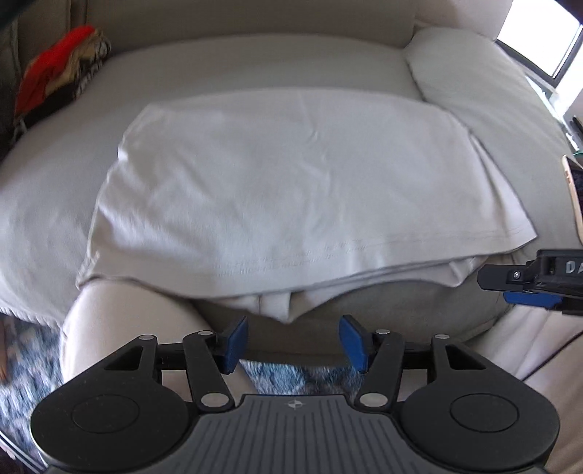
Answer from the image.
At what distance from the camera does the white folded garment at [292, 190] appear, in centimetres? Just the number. 21.0
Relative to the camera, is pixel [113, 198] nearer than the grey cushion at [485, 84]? yes
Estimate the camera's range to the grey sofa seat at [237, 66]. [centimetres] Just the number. 35.0
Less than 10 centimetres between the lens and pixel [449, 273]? no
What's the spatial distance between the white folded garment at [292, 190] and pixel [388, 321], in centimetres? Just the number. 12.5
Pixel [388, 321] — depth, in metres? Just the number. 0.192
